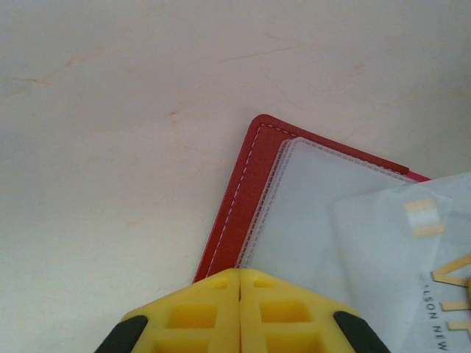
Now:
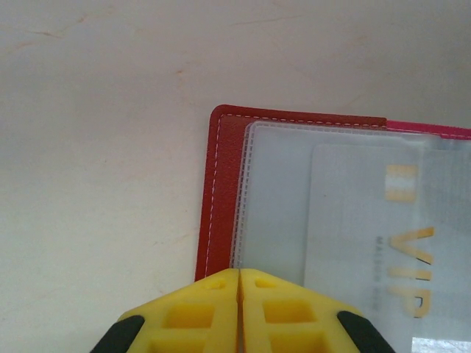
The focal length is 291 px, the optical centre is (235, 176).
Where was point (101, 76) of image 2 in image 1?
[92, 122]
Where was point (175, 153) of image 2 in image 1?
[172, 198]
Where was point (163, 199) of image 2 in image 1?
[162, 245]
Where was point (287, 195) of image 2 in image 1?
[286, 242]
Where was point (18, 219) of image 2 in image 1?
[20, 272]
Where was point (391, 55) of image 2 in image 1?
[388, 84]
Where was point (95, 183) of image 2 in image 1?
[94, 232]
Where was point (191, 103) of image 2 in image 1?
[186, 145]
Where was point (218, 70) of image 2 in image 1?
[212, 109]
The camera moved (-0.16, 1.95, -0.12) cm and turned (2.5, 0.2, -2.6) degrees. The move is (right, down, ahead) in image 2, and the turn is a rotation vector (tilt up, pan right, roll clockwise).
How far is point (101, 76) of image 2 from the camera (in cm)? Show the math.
In image 1: (92, 122)
Lens distortion: small
With the camera's turn undone = (92, 122) rotated by (-2.5, -0.2, 2.6) degrees = (94, 129)
Disparity in y = 129 - 76 = 53 px
Pixels from centre = 129 - 176 = -47 px
Depth = (focal length * move down - pixels from centre * move ahead) / disparity = (291 * 1.95 - (-47) * (-0.12)) / 53 = (567.45 - 5.64) / 53 = 561.81 / 53 = 10.6 cm
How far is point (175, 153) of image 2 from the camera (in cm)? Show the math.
In image 1: (172, 198)
Lens distortion: small
With the camera's turn undone = (172, 198) rotated by (-2.5, -0.2, 2.6) degrees = (169, 208)
Disparity in y = 208 - 153 = 55 px
Pixels from centre = 208 - 176 = 32 px
Depth = (focal length * move down - pixels from centre * move ahead) / disparity = (291 * 1.95 - 32 * (-0.12)) / 55 = (567.45 - (-3.84)) / 55 = 571.29 / 55 = 10.4 cm
